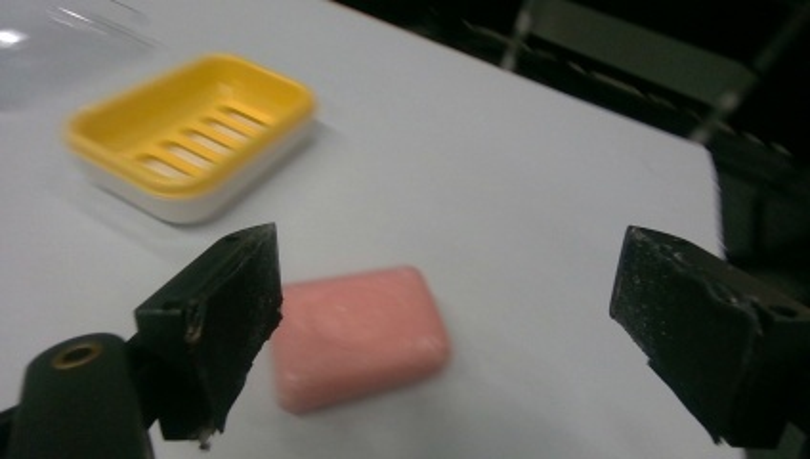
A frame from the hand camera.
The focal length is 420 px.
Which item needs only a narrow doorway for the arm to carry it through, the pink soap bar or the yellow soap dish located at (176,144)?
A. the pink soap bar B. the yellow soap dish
A. the pink soap bar
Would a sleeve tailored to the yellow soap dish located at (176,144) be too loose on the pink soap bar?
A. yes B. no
A. yes
